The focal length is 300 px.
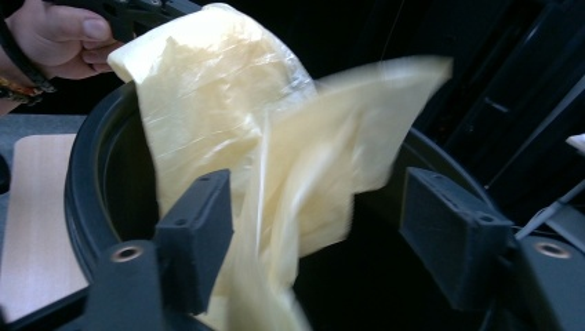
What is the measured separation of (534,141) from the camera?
1761 mm

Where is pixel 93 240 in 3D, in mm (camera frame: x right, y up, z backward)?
(-61, -23, -92)

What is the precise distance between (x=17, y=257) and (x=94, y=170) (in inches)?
12.27

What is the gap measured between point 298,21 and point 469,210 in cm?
149.9

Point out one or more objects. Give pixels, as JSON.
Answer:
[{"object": "blurred bag", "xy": [206, 90]}]

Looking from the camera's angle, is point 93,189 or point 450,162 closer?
point 93,189

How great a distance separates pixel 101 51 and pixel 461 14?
1547mm

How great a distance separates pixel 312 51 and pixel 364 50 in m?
0.266

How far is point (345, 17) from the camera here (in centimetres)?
148.2

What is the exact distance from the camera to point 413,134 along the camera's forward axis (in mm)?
246

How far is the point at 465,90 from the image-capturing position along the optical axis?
5.352 ft

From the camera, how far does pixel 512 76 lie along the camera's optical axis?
1368 millimetres

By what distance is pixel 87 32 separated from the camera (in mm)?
221

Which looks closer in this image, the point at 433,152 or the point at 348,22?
the point at 433,152

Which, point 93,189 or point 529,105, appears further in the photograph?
point 529,105

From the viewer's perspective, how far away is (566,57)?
1.616m

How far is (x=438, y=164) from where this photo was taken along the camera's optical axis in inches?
9.17

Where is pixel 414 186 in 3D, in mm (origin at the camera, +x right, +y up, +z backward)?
(40, -7, -99)
